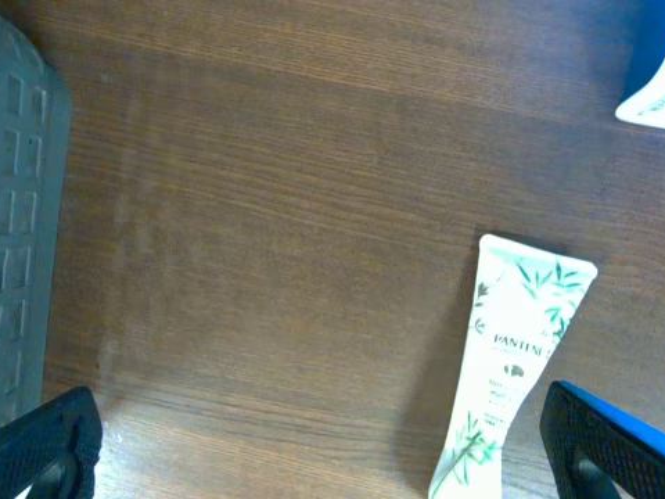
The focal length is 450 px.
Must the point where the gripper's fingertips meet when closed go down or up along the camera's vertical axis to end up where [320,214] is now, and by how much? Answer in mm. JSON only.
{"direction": "up", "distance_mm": 60}

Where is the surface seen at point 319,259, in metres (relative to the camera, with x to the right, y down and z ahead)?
(-0.010, 0.008, 0.333)

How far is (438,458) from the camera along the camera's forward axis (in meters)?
0.334

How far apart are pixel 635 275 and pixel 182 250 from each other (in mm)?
329

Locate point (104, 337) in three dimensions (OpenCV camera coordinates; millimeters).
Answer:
(-179, 69, 347)

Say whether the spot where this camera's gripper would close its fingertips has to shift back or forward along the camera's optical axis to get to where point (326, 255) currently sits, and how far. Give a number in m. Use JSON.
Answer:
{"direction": "forward", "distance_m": 0.238}

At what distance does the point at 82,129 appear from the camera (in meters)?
0.341

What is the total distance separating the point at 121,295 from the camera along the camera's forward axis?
345 millimetres

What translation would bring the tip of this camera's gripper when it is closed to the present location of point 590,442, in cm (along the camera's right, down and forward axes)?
(4.7, -0.1, -1.8)

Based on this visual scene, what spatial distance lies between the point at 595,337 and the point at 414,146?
18.8 cm

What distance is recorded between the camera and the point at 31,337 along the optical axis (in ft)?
1.069

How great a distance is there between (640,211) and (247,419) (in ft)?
1.061

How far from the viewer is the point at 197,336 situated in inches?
13.48

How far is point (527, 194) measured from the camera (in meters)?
0.321

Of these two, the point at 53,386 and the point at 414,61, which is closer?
the point at 414,61

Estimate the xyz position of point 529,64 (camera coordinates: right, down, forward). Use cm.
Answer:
(13.9, -13.0, 31.6)

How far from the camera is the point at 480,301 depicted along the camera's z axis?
0.310 meters

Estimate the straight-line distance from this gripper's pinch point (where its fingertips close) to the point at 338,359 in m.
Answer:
0.246

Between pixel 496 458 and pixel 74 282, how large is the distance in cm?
33.2

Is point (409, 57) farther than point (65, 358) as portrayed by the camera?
No

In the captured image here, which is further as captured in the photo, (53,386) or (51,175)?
(53,386)

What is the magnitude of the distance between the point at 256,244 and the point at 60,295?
0.537ft

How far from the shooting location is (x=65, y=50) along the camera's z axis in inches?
13.33

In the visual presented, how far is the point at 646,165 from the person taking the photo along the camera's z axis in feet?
1.032

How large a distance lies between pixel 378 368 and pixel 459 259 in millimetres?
99
